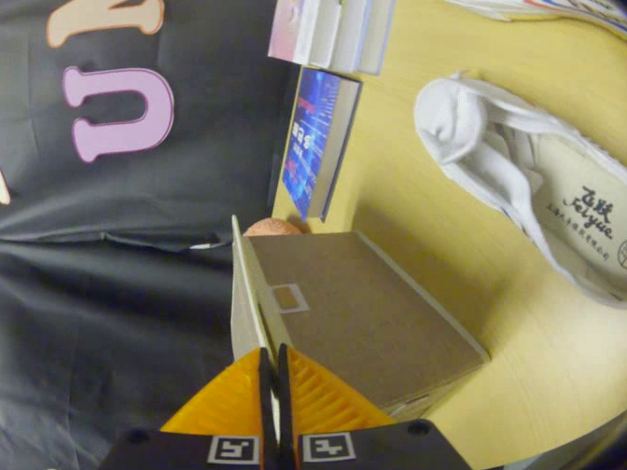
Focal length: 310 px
blue book visible? Answer yes or no.
Yes.
Looking at this photo, what's the depth of pixel 422,158? Roughly is fine. Answer in a sentence.
It's roughly 30 cm from the lens.
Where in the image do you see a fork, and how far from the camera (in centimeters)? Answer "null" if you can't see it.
null
Where along the depth axis is pixel 163,24, counting from the camera? Roughly is fine. Tell me briefly.
About 48 cm.
Find the brown cardboard storage box. Give the pixel, then the depth in centimeters. Answer "null" if you can't see it.
363,320, 23 cm
Find a small orange ball and give the pixel. Answer "null" if you can't see it.
272,227
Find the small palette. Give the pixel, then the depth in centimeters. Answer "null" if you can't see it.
null
